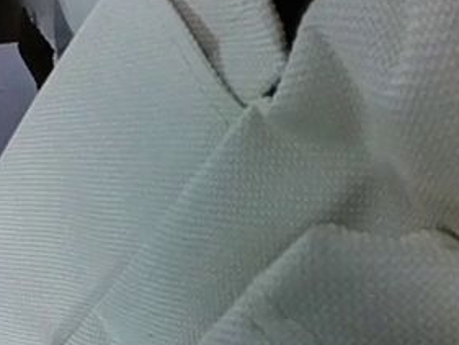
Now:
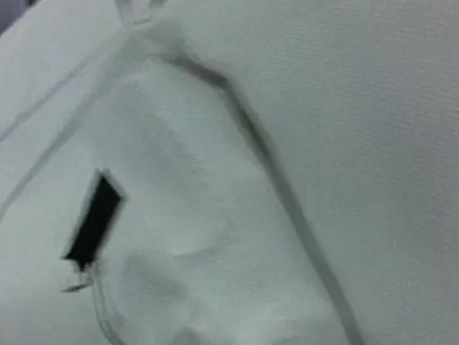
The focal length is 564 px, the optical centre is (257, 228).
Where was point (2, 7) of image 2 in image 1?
[14, 88]
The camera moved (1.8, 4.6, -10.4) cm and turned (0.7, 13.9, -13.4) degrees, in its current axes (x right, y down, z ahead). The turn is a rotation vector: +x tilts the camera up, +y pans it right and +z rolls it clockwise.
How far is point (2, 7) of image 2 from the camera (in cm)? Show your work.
Same point in image 1: (14, 88)
Lens distortion: too large to triangulate
Estimated depth ≈ 28.6 cm
